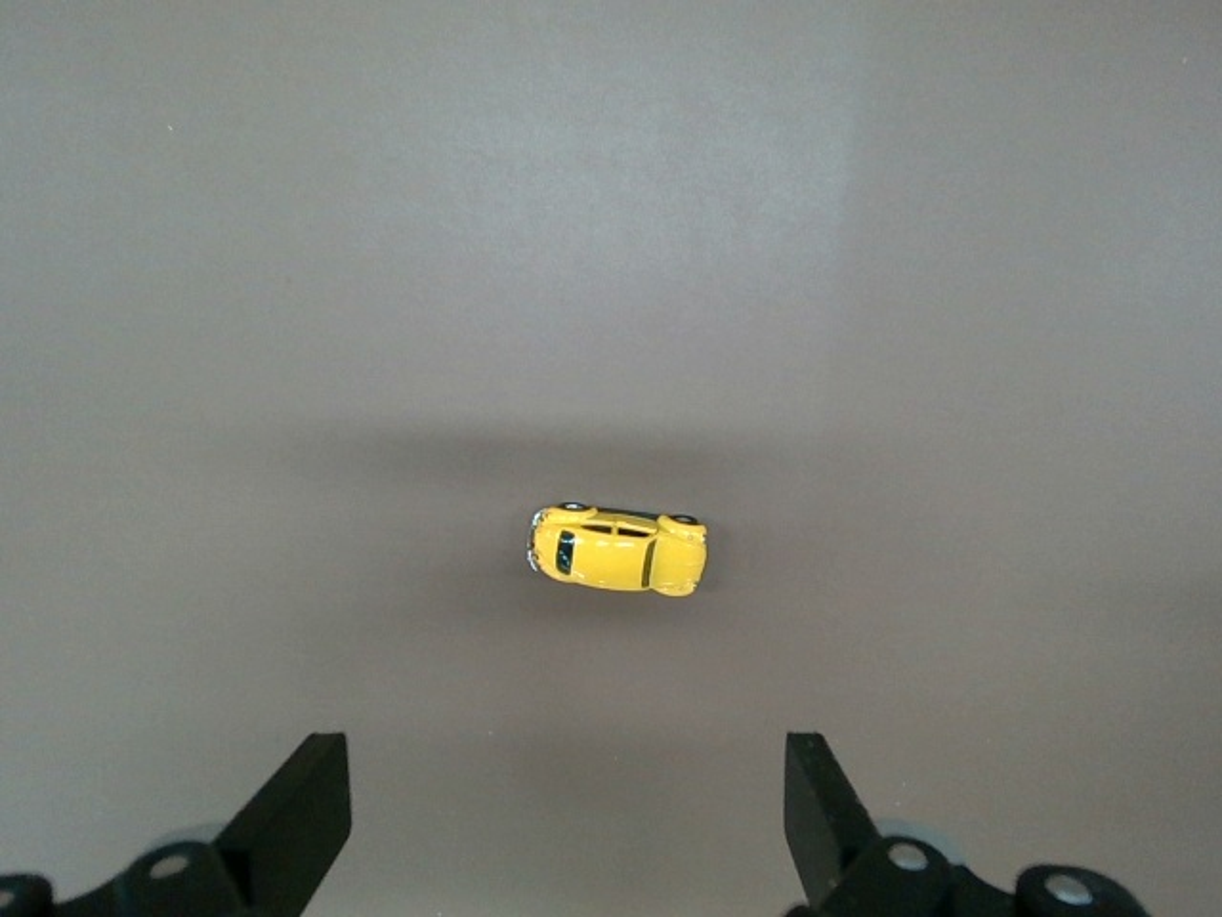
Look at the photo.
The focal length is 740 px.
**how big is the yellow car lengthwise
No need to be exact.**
roughly 108 millimetres

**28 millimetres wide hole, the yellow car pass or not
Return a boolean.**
false

